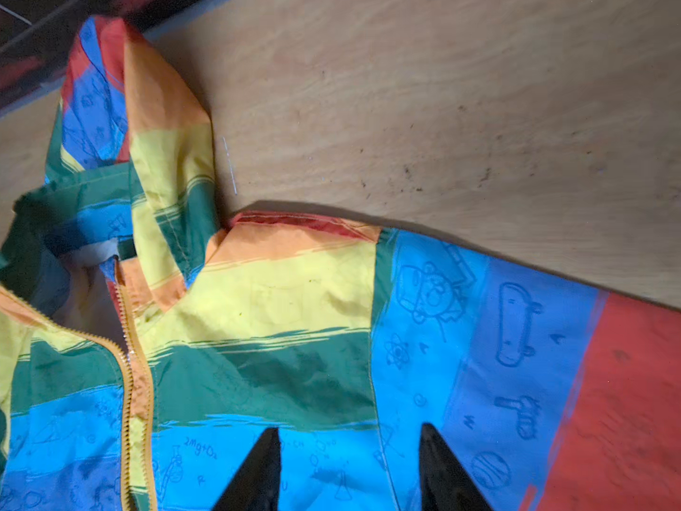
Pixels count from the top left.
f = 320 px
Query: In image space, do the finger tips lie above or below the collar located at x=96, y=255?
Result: below
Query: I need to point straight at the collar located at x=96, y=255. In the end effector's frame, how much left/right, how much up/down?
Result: left by 22.9 centimetres, down by 4.2 centimetres
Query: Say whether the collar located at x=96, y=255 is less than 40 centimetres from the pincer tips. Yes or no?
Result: yes
